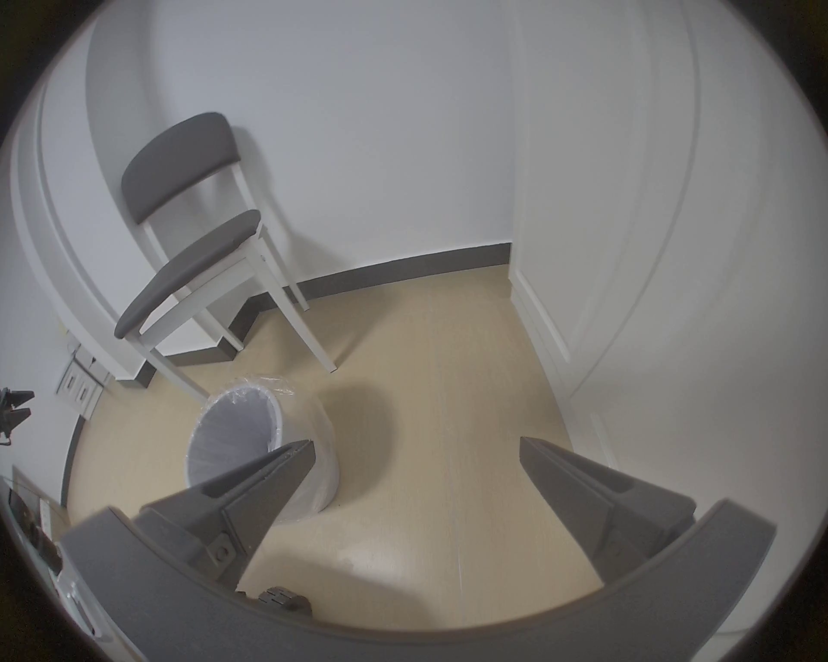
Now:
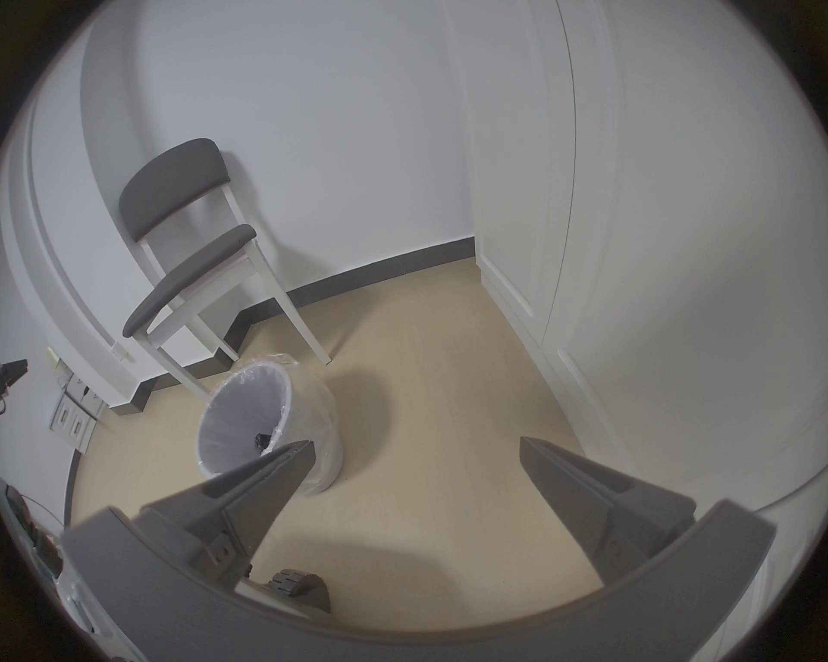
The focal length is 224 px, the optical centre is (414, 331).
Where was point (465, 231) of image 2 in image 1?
[500, 236]
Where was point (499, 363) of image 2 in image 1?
[519, 400]
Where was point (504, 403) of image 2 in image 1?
[519, 449]
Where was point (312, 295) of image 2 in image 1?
[325, 288]
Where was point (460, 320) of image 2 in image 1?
[483, 341]
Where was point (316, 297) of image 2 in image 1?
[329, 290]
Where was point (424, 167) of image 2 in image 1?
[461, 158]
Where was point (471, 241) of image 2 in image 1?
[506, 248]
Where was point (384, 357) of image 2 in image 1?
[394, 373]
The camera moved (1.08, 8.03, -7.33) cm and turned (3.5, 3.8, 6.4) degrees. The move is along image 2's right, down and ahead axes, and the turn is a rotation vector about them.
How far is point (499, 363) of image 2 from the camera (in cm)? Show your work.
Match in image 1: (519, 400)
Lens distortion: too large to triangulate
Estimated depth ≈ 54.9 cm
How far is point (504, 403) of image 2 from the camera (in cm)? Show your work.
Match in image 1: (519, 449)
Lens distortion: too large to triangulate
Estimated depth ≈ 47.3 cm
